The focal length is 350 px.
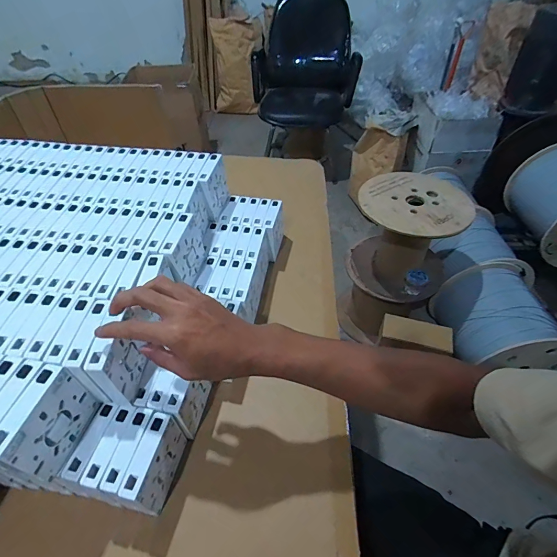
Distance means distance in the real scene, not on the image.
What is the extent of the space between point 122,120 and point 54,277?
725 mm

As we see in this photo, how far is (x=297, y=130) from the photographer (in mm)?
2003

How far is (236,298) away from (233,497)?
25.2 cm

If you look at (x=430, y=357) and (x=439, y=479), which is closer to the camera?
(x=430, y=357)

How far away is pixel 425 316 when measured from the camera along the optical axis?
1456 mm

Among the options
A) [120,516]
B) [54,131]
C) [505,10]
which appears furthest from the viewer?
[505,10]

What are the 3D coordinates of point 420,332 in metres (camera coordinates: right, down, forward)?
(0.443, 0.168, 1.090)

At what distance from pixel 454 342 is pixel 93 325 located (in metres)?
1.057

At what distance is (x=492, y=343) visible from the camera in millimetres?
1084

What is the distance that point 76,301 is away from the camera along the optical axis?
1.322 feet

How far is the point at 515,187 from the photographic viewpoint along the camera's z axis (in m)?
1.531

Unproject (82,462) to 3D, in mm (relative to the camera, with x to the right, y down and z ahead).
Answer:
(-205, 193, 365)

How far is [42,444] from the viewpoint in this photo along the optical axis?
33.2 centimetres

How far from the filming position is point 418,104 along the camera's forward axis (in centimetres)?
171.5

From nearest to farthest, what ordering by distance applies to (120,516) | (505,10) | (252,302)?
(120,516), (252,302), (505,10)

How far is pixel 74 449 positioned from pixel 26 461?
0.060 meters

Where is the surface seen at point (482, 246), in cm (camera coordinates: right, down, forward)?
(75.6, -11.7, 129.2)

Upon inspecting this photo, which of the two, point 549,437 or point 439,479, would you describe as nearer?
point 549,437

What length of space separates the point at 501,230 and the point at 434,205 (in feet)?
3.335

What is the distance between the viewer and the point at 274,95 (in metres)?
1.903

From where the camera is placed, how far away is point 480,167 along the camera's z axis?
1.664 meters

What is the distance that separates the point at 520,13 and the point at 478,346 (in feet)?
4.766

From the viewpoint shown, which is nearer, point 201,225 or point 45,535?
point 45,535
